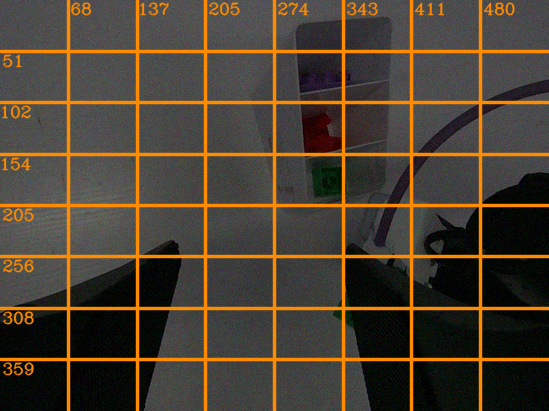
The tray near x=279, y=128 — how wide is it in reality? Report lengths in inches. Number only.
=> 5.4
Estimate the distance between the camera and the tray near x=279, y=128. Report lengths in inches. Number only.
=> 12.7
